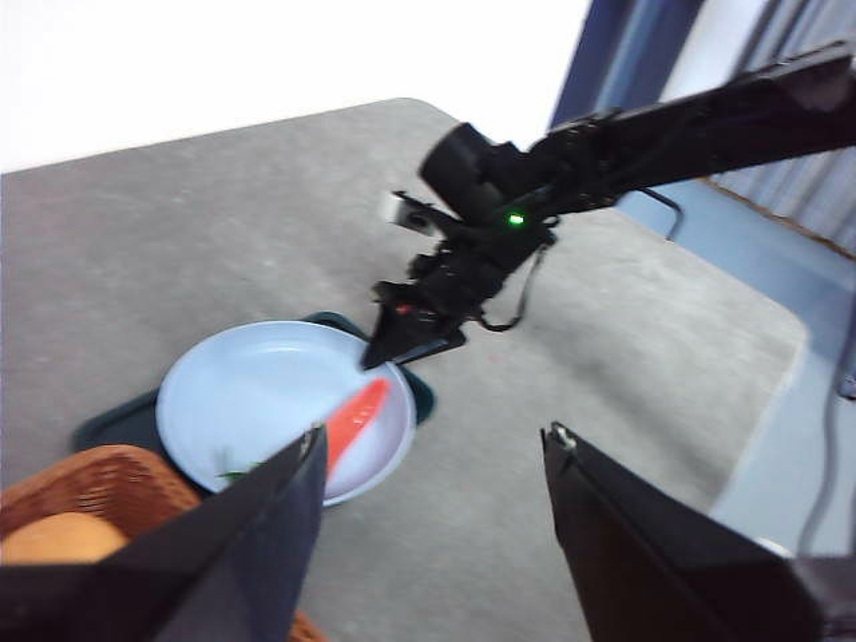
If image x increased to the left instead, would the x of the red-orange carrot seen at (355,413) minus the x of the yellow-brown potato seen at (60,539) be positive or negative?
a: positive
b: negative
b
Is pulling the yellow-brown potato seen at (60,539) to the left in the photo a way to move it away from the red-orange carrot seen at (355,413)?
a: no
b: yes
b
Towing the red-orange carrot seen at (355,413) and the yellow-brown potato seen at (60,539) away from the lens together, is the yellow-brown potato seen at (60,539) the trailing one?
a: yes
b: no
a
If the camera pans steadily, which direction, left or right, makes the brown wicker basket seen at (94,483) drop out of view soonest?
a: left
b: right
b
